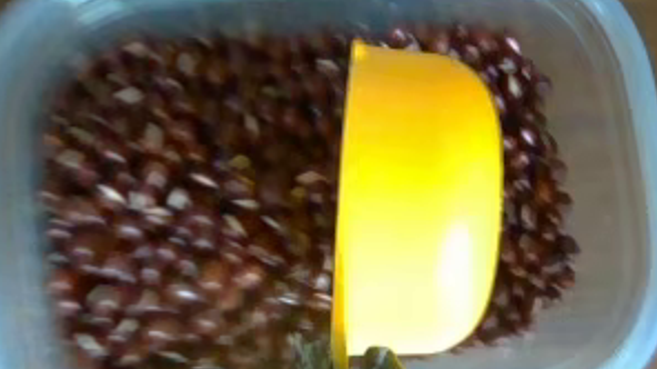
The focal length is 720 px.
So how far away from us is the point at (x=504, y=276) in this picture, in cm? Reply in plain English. About 19.9 centimeters from the camera.
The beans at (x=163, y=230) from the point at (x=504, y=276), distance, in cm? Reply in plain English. I get 9.3 centimeters.
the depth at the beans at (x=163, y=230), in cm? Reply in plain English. It's about 16.9 centimeters away.
